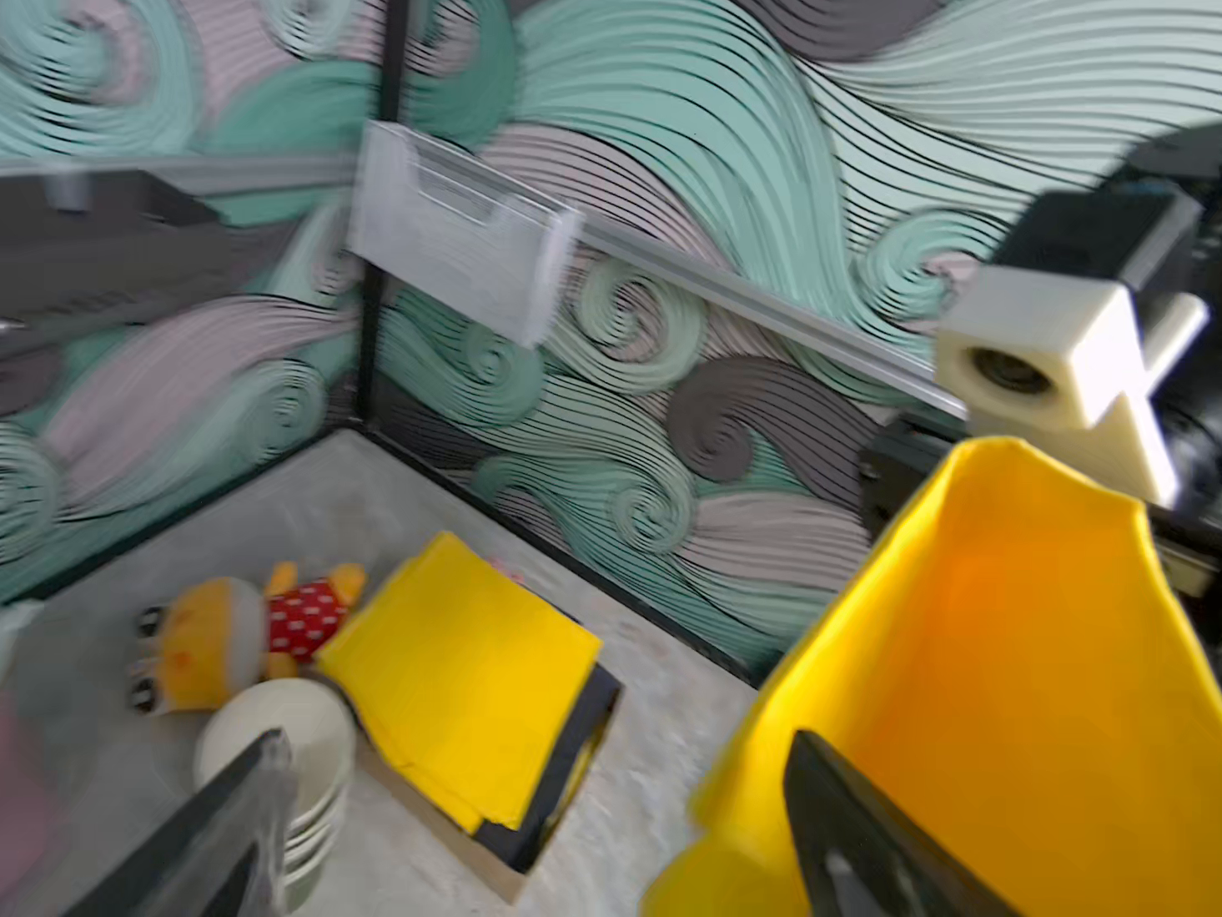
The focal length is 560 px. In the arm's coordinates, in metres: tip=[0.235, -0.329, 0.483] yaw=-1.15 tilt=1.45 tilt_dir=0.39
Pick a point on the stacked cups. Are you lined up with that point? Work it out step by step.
Stacked cups: at (305, 722)
Where the gripper would land, going straight down: below the picture
Error right in the picture ≈ -0.089 m
Error up in the picture ≈ 0.163 m
Picture right, in the arm's axes = (cos(yaw), sin(yaw)) = (cos(-1.15), sin(-1.15)) = (0.408, -0.913)
Picture up, in the arm's axes = (-sin(yaw), cos(yaw)) = (0.913, 0.408)
Move = error right · picture right + error up · picture up = -0.089 · (0.408, -0.913) + 0.163 · (0.913, 0.408) = (0.113, 0.148) m
Goal = tip + move = (0.235, -0.329) + (0.113, 0.148) = (0.348, -0.181) m
Length of the move = √(0.113² + 0.148²) = 0.186 m
Lined up (within 0.02 m)? 0.186 ≥ 0.02, so no
